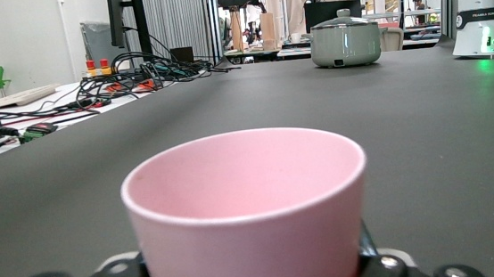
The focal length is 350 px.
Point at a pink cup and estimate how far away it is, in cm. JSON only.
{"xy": [248, 240], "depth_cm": 8.6}
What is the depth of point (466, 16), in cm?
106.2
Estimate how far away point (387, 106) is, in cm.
53.6
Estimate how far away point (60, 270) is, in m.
0.198
